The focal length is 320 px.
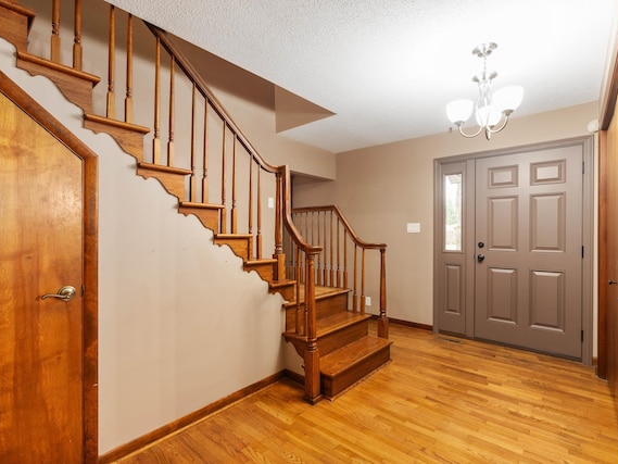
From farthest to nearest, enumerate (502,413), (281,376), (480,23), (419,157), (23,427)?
(419,157) → (281,376) → (502,413) → (480,23) → (23,427)

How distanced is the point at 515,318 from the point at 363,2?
10.7ft

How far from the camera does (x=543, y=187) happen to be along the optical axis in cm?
307

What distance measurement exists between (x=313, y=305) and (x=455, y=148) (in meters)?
2.52

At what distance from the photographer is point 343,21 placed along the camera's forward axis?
1.79m

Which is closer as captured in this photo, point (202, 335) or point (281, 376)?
point (202, 335)

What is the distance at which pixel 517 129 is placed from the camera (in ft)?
10.4

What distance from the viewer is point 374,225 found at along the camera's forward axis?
4266 millimetres

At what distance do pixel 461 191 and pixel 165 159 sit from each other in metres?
3.13

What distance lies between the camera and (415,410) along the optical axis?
84.4 inches

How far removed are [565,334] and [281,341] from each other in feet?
8.87

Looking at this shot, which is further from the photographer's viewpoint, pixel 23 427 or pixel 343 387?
pixel 343 387

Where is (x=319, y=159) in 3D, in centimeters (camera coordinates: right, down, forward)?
(15, -102, 439)

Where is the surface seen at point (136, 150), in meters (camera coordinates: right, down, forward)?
(-0.98, -0.46, 1.80)

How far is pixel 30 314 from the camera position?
1.47m

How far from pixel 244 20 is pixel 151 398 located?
2.26 metres

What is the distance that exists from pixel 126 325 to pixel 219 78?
2704 mm

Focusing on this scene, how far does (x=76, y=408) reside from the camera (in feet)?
5.24

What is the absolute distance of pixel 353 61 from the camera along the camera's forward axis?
2190 mm

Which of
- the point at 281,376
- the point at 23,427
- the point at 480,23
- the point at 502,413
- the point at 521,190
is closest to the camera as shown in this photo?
the point at 23,427

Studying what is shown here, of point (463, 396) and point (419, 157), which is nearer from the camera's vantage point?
point (463, 396)

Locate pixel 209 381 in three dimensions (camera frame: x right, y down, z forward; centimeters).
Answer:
(-67, 101, 213)

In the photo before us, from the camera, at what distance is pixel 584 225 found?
287cm
